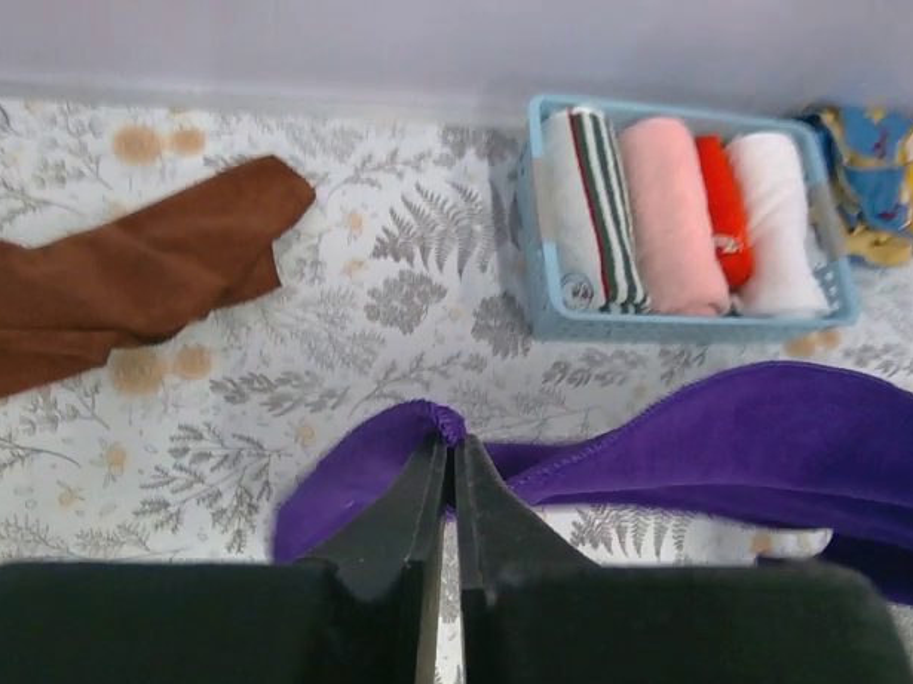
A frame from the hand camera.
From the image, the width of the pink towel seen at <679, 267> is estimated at 7 cm.
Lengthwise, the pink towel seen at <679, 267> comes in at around 19 cm.
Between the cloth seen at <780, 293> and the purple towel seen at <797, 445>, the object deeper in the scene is the cloth.
